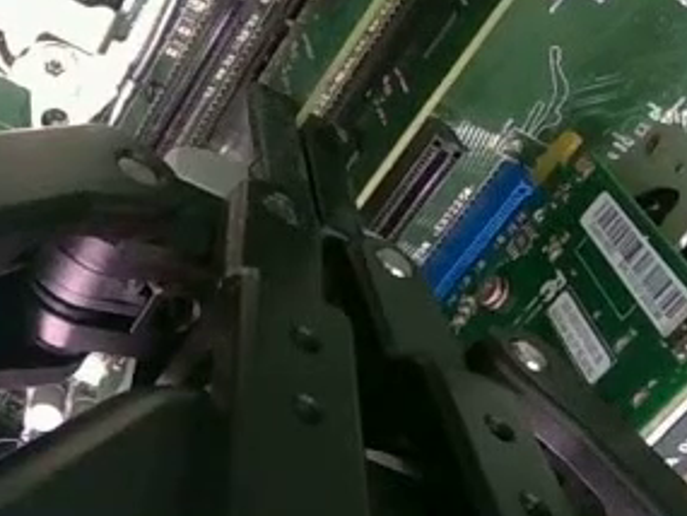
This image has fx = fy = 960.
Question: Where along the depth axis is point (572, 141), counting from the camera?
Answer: It's about 7.4 inches away.

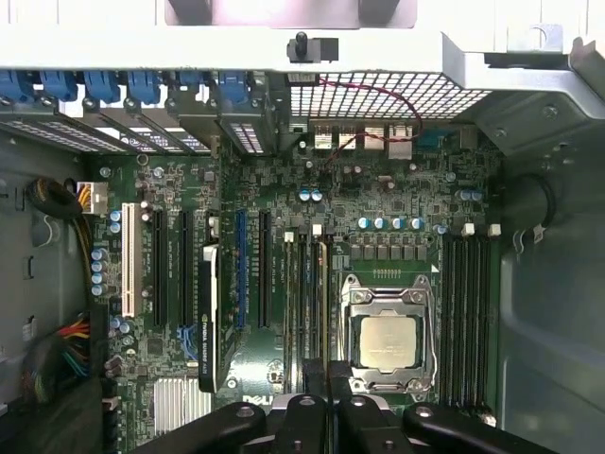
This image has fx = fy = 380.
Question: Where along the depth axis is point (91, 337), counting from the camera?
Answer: It's about 10.6 inches away.

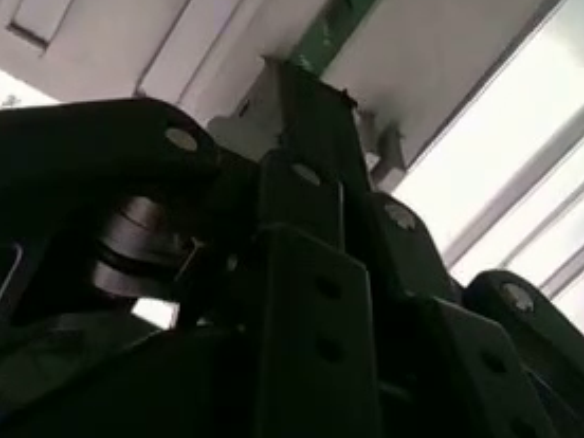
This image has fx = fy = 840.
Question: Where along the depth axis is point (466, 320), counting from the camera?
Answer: It's about 4.1 inches away.

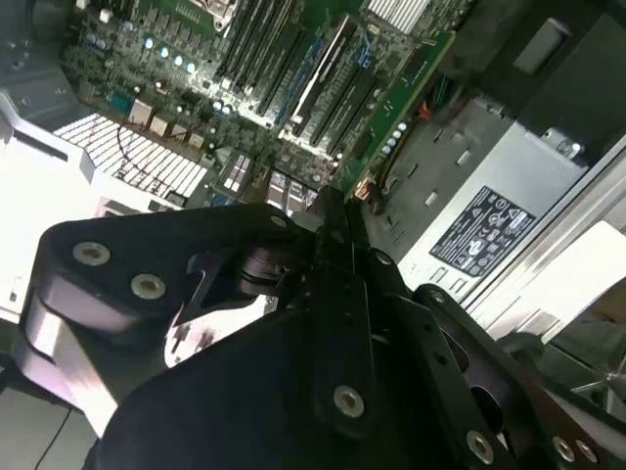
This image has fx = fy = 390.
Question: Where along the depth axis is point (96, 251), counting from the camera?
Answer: It's about 2.9 inches away.

